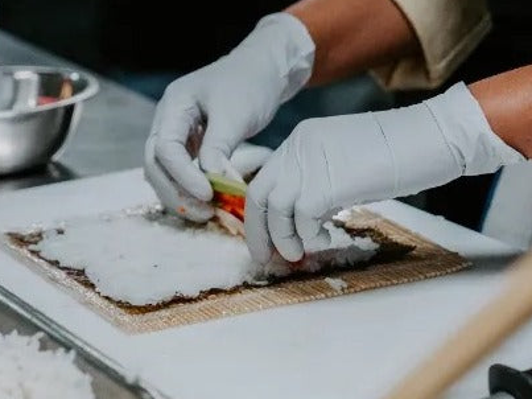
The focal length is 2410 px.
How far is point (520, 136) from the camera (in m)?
1.814
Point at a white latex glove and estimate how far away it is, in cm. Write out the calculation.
Location: (365, 165)
Edges: (246, 213), (486, 120)
Span in pixels = √((486 - 246)² + (213 - 120)²) = 257 px
Actual span ≈ 19.4 cm
Distance = focal length · actual span / span in pixels = 2410 · 19.4 / 257 = 181.9 cm
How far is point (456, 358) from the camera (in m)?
1.222
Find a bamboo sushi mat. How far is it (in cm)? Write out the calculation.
Location: (267, 296)
Edges: (9, 249), (469, 260)
Span in pixels = √((469 - 9)² + (260 - 249)²) = 460 px
Actual span ≈ 34.8 cm
Distance = focal length · actual span / span in pixels = 2410 · 34.8 / 460 = 182.3 cm
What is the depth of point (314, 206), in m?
1.784
